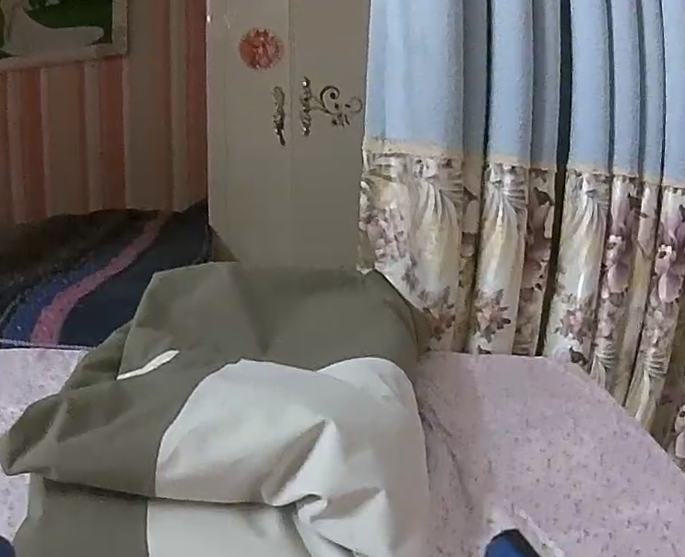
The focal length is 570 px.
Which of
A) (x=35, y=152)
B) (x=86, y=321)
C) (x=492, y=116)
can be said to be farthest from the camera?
(x=35, y=152)

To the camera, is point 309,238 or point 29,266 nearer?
point 29,266

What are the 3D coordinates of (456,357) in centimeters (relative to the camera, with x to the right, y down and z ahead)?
(13.4, 8.8, 64.7)

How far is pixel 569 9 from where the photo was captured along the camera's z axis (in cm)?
61.1

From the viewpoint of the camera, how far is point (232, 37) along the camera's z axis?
100.18 inches

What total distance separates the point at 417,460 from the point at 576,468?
20.1 cm

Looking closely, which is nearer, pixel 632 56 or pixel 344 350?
pixel 344 350

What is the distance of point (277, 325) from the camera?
47.7cm

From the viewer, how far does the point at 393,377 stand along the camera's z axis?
0.374 meters

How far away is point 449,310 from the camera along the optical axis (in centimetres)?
65.7

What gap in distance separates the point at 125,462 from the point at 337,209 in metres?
2.531

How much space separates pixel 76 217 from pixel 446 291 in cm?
288.2

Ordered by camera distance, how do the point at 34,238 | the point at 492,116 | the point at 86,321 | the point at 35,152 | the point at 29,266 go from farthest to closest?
the point at 35,152 → the point at 34,238 → the point at 29,266 → the point at 86,321 → the point at 492,116

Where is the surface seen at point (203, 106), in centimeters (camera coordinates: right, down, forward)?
(-77.0, -101.8, 313.6)

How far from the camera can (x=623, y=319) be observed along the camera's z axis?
0.669 metres

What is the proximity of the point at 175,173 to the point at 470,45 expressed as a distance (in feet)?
9.421

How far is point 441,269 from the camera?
64.5 cm

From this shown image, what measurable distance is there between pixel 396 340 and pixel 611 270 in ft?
1.191

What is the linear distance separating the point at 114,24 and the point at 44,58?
482 millimetres

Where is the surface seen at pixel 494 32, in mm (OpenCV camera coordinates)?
(181, -285, 597)

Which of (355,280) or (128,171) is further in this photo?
(128,171)

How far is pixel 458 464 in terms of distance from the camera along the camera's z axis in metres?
0.423

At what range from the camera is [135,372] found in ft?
1.322
